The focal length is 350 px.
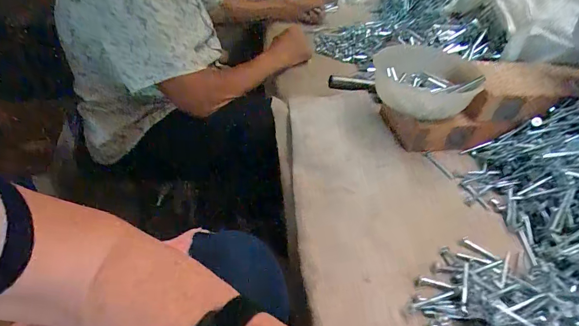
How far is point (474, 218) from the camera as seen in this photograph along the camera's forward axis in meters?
0.443

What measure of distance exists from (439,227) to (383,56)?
275 mm

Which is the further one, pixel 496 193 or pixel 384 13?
pixel 384 13

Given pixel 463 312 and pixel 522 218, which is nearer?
pixel 463 312

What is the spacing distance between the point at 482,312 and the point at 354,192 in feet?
0.630

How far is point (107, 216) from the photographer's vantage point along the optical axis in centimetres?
28.6

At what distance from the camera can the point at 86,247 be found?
25.2cm

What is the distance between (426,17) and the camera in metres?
0.992

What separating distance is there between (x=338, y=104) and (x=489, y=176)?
249mm

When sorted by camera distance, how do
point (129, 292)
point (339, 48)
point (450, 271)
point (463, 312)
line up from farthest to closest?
point (339, 48) > point (450, 271) > point (463, 312) > point (129, 292)

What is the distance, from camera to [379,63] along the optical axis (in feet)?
1.816

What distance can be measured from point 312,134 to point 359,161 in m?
0.080

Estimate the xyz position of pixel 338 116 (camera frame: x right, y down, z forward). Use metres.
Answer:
(0.077, -0.074, 0.555)

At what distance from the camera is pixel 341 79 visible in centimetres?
64.4

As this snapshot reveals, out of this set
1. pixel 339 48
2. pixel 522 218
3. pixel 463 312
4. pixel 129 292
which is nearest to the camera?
pixel 129 292

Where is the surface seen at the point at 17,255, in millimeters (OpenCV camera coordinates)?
(-172, 59, 221)

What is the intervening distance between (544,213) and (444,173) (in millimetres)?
130

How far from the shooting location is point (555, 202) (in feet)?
1.364

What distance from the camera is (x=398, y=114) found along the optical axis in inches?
20.71

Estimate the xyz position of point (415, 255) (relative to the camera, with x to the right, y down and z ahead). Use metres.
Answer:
(0.138, 0.102, 0.383)

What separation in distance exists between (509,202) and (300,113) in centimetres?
31.2

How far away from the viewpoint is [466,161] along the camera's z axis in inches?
20.92

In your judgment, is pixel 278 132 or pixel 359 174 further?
pixel 278 132
